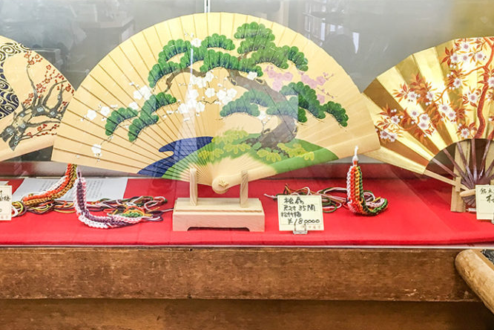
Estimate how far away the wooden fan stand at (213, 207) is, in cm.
144.3
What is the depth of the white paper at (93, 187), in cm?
168.7
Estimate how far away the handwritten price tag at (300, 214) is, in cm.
143.0
